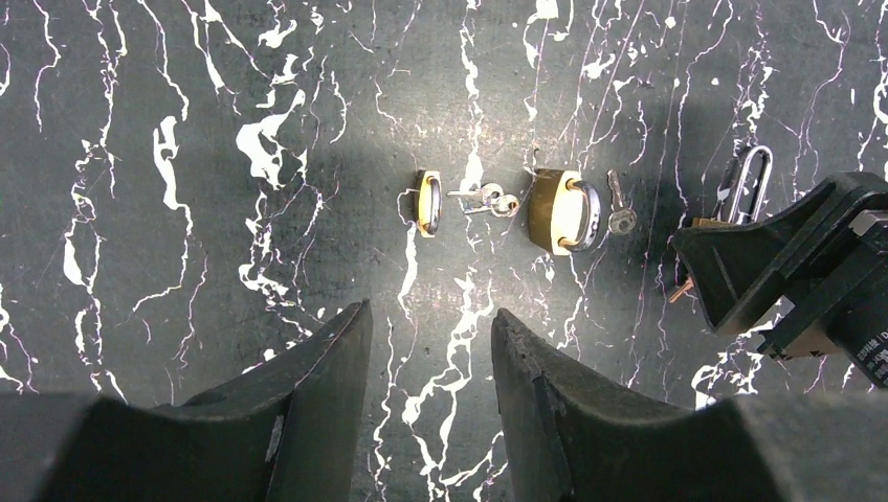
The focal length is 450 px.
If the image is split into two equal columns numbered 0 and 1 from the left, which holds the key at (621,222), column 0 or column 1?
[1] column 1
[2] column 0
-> [1]
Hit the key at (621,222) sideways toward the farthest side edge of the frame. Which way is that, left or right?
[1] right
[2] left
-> [2]
